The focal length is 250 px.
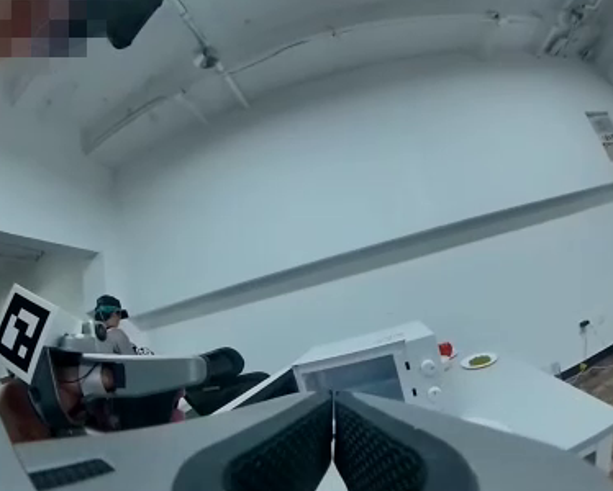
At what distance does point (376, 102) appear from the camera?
1.888 meters

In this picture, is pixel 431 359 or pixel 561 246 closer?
pixel 431 359

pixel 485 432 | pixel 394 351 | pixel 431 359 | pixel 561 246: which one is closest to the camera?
pixel 485 432

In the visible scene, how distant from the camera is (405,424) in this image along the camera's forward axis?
6.9 centimetres

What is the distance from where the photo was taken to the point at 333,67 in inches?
79.67

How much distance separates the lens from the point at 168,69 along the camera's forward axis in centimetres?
181.3

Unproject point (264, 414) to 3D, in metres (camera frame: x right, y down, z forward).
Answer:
(-0.017, 0.062, 0.079)

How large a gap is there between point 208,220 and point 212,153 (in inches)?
25.22

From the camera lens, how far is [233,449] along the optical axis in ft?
0.175

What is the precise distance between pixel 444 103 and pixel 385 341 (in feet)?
6.738

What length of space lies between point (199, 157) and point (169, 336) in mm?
1645

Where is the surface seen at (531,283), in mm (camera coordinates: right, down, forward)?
(1706, 259, 1419)

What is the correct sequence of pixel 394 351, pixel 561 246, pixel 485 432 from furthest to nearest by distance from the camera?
pixel 561 246 → pixel 394 351 → pixel 485 432

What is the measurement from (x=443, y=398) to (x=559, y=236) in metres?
1.984

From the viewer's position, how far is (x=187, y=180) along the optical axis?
85.84 inches

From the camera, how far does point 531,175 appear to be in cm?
145.8

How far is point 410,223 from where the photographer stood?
1626 mm

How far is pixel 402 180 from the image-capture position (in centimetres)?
169.9

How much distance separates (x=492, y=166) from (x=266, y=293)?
79.76 inches

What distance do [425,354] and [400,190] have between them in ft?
4.527

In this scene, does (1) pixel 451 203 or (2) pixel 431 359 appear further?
(1) pixel 451 203

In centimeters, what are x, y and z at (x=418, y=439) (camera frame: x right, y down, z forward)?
(3.2, 5.7, 5.5)

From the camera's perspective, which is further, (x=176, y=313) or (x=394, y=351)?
(x=176, y=313)
